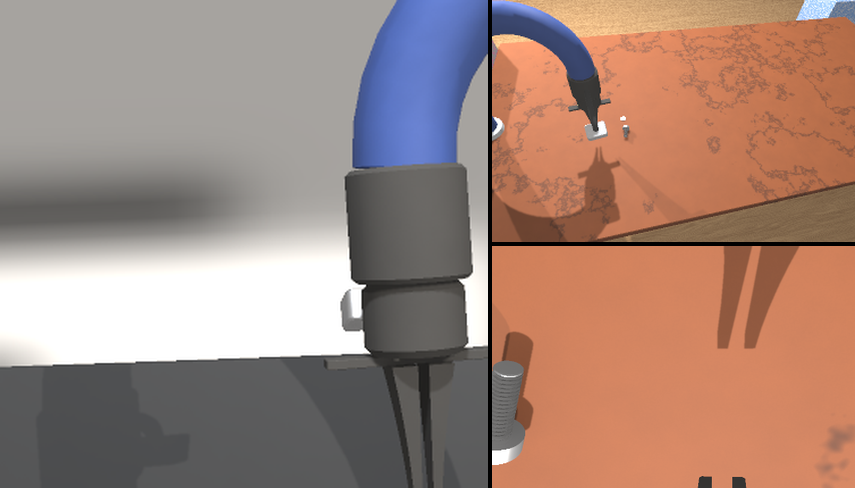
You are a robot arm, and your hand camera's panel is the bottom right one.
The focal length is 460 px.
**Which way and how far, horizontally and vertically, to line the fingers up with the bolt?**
Left 9.0 centimetres / up 0.3 centimetres.

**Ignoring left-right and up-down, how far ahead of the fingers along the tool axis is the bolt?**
3.1 centimetres.

